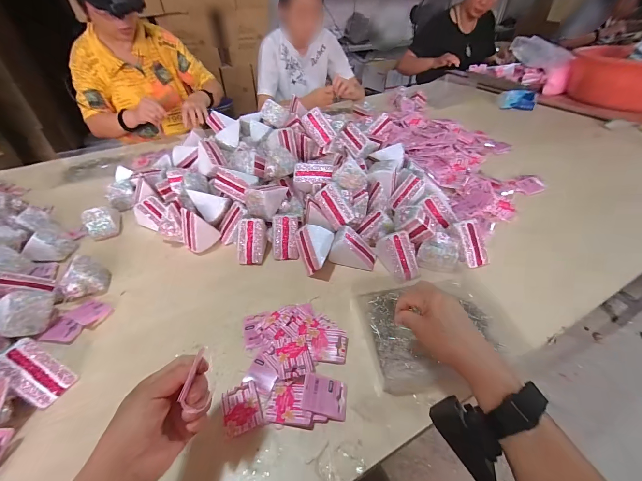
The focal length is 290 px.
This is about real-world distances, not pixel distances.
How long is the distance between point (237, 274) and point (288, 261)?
101 mm

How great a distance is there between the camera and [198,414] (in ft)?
0.938

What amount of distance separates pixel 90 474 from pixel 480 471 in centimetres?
33.4

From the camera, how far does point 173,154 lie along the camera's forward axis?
2.624 ft

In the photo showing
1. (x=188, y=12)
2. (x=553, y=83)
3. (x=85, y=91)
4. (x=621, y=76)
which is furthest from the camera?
(x=188, y=12)

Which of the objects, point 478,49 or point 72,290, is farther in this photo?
point 478,49

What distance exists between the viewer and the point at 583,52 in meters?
1.228

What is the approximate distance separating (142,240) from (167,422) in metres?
0.475

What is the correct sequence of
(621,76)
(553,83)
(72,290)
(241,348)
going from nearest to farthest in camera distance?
(241,348) → (72,290) → (621,76) → (553,83)

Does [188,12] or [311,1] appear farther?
[188,12]

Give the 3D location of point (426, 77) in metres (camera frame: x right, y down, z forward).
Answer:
(0.733, -1.136, 2.009)

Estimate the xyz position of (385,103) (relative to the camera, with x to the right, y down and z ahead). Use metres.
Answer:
(0.291, -0.620, 1.306)

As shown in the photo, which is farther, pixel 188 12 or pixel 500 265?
pixel 188 12

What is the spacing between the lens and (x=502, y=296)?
0.594 metres

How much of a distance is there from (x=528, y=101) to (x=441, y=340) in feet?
4.370

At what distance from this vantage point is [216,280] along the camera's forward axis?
0.551 meters

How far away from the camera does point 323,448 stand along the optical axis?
346 mm

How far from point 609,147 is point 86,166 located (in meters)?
1.733

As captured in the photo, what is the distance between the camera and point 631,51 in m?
1.100

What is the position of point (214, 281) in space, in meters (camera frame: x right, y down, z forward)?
(-0.202, 0.078, 0.550)

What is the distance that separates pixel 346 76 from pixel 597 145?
3.480 ft

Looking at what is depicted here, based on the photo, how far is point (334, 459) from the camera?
0.338m

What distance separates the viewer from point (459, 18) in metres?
1.708
